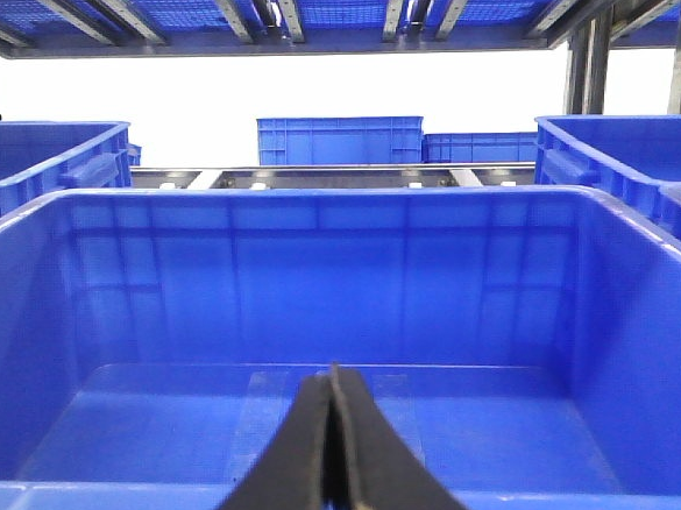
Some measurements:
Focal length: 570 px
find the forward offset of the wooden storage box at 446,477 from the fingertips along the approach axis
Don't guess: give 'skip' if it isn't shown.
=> skip
